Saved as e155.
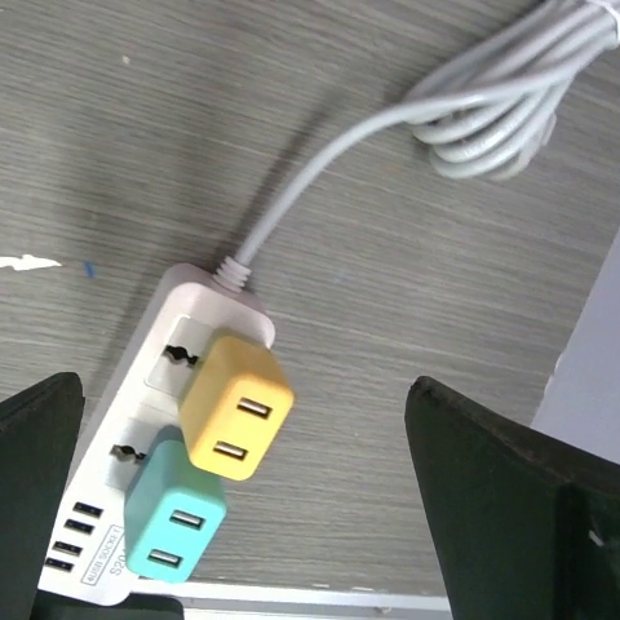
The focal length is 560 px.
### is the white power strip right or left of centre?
Left.

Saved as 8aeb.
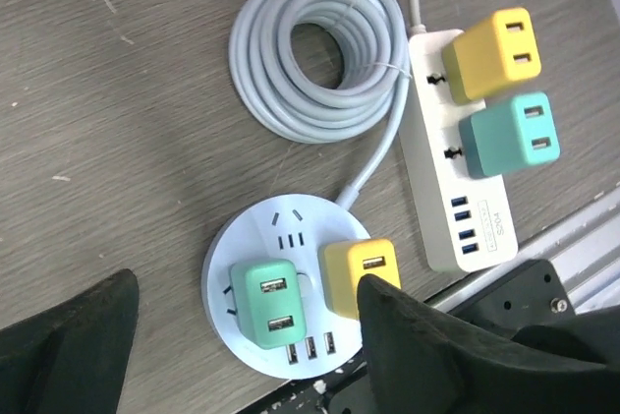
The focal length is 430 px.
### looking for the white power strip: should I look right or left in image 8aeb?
Right.

